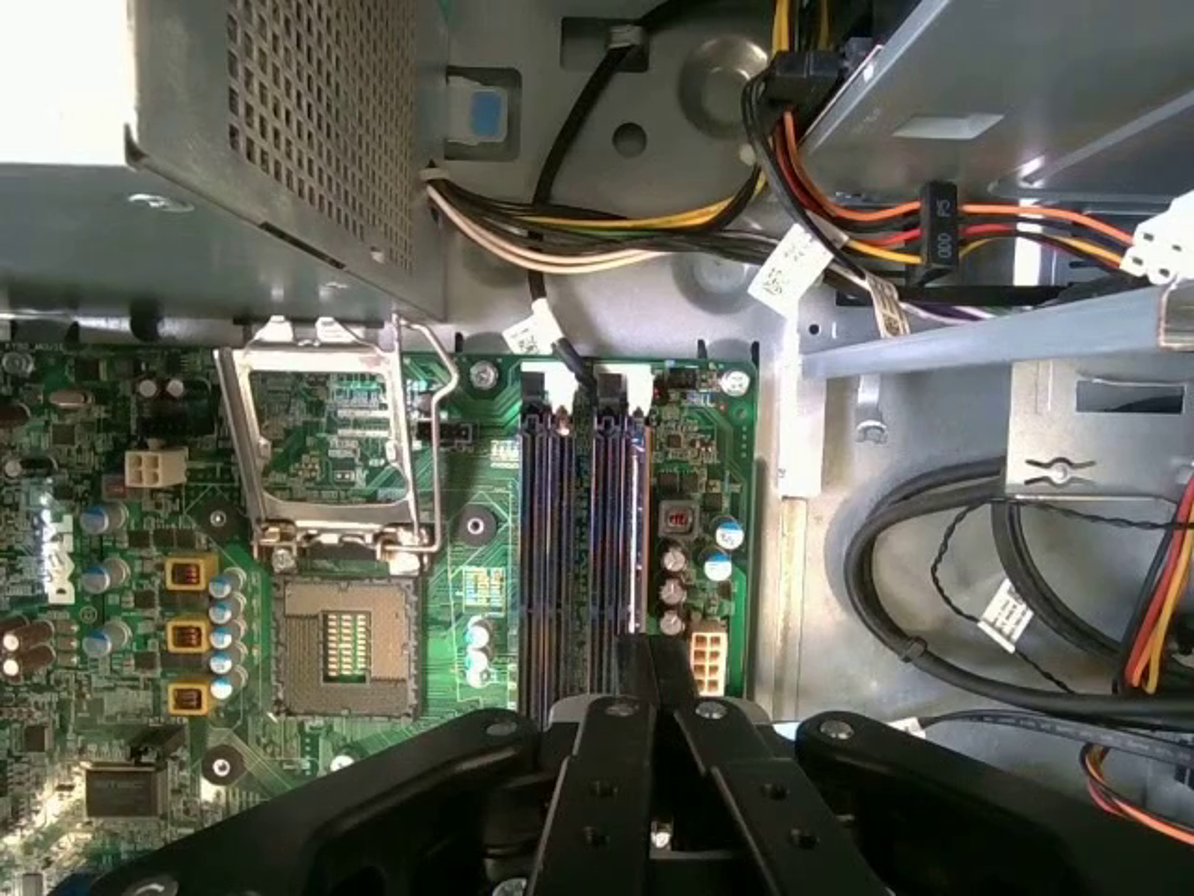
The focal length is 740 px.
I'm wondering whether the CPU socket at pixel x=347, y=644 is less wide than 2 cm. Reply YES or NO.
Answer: NO
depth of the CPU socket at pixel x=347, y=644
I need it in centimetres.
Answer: 21.6 cm
